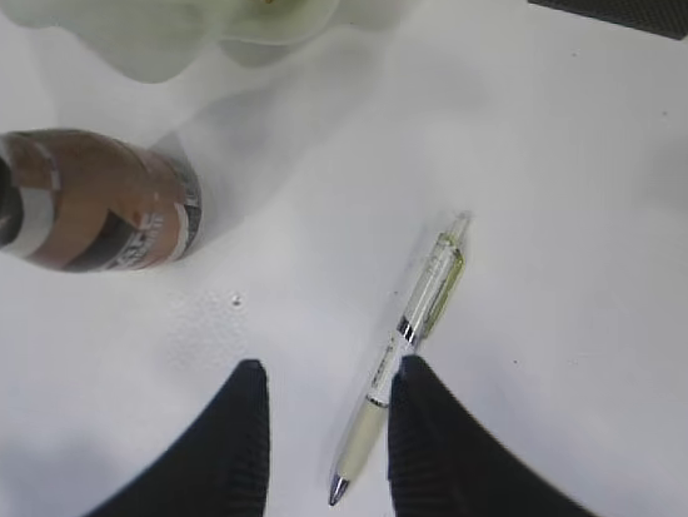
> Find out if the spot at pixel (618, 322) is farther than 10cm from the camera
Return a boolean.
True
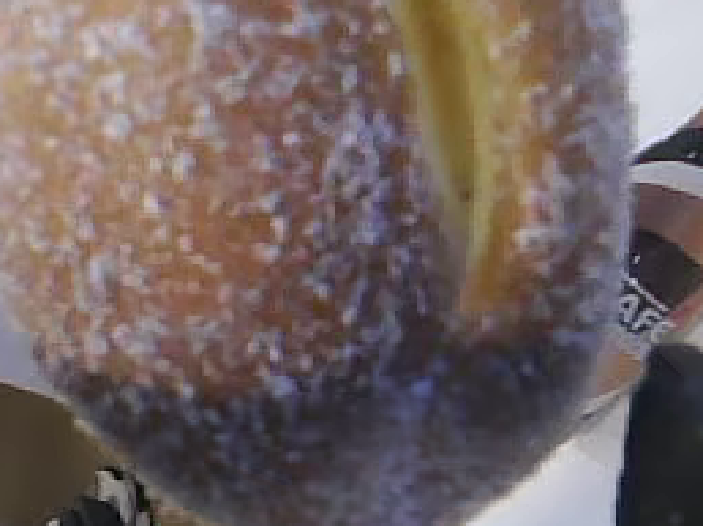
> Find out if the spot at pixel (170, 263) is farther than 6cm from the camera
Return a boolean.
True
